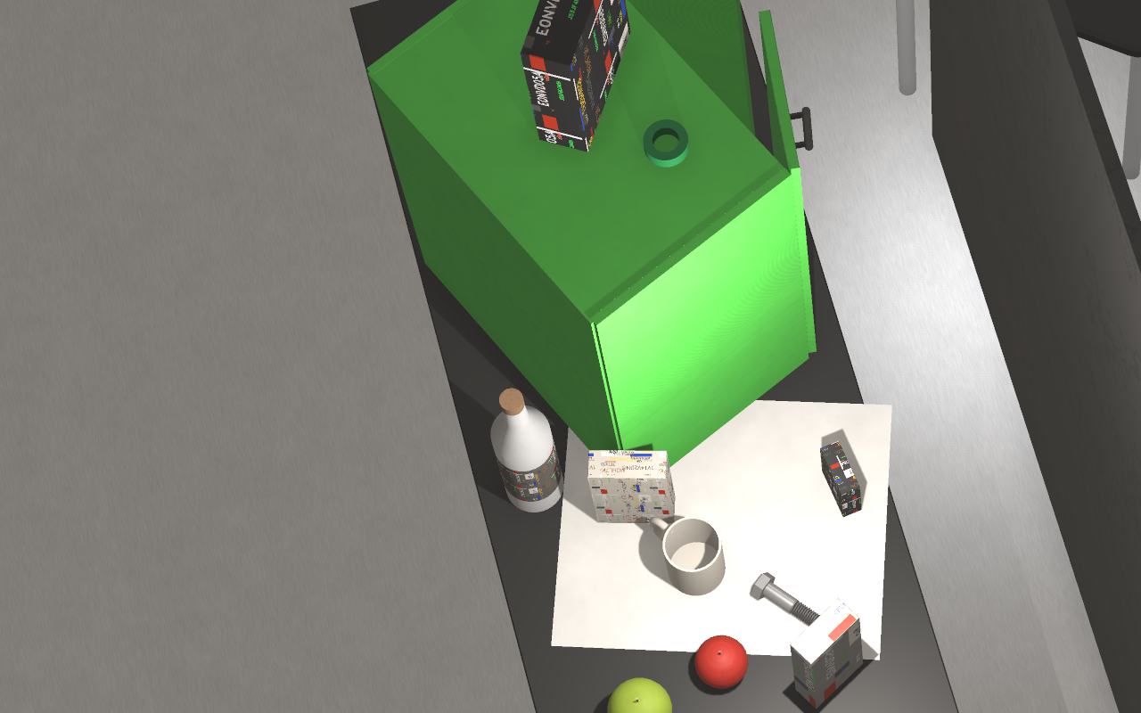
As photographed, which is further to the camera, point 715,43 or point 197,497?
point 197,497

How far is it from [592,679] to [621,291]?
0.65 meters

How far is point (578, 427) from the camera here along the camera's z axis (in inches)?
211.66

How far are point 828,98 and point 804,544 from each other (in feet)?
4.70

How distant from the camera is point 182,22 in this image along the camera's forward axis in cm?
677.3

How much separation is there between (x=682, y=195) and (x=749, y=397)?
1.805 ft

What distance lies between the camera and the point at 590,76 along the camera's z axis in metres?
4.85

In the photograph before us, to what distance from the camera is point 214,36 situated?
6758mm

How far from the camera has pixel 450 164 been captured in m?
4.96

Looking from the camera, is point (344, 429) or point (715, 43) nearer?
point (715, 43)

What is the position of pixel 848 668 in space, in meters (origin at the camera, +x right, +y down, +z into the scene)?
(0.350, 0.394, 5.240)

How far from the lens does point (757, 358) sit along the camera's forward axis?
5313 mm

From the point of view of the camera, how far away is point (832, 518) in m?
5.36

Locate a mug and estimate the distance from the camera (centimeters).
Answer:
[692, 553], 535.0 centimeters

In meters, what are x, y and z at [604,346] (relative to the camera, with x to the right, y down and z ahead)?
(0.041, -0.012, 4.930)

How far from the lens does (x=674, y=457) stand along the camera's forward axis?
5385 mm

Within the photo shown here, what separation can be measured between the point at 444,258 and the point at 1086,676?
4.538 feet

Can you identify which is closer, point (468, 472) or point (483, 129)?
point (483, 129)
